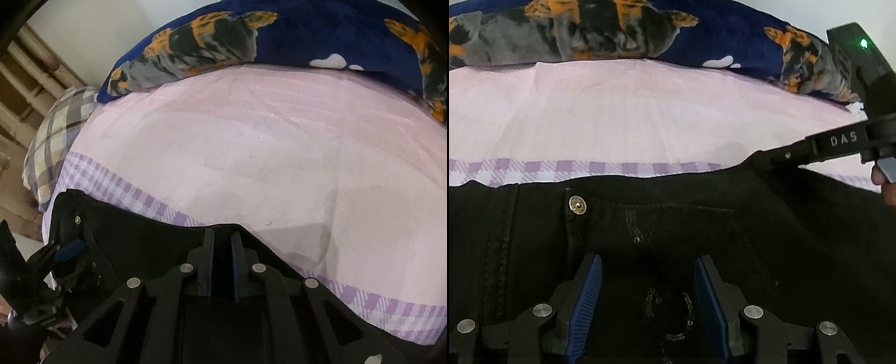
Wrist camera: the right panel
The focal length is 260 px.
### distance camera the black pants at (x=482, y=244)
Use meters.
0.103 meters.

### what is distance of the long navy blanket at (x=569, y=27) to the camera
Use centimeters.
27.9 centimeters.

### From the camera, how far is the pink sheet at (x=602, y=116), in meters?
0.246 meters.

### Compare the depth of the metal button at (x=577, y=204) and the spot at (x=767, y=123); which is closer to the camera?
The metal button at (x=577, y=204).

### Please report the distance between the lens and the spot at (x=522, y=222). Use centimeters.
11.5 centimeters.

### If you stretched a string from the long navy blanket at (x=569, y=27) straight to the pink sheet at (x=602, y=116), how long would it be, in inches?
6.1 inches.

